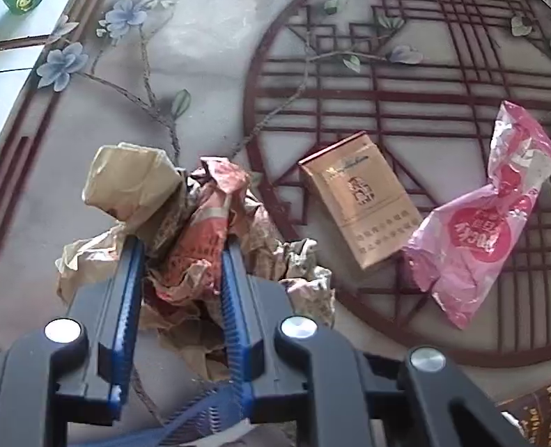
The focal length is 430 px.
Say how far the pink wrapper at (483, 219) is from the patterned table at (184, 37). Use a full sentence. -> In the real scene, the pink wrapper at (483, 219) and the patterned table at (184, 37) are separated by 313 mm, point to point.
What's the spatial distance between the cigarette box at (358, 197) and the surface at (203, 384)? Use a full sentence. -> Taking depth into account, the cigarette box at (358, 197) and the surface at (203, 384) are 157 mm apart.
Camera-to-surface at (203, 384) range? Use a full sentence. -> From where the picture was taken, the surface at (203, 384) is about 263 mm away.
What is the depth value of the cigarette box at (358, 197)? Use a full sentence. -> The cigarette box at (358, 197) has a depth from the camera of 284 mm.
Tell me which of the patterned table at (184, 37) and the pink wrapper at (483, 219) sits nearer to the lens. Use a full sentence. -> In the comparison between the patterned table at (184, 37) and the pink wrapper at (483, 219), the closer to the camera is the pink wrapper.
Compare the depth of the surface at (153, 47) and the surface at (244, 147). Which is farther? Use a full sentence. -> For the surface at (153, 47) versus the surface at (244, 147), the deeper object is the surface at (153, 47).
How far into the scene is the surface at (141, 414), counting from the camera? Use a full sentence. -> The camera depth at the surface at (141, 414) is 254 mm.
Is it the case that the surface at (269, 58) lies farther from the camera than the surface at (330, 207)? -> yes
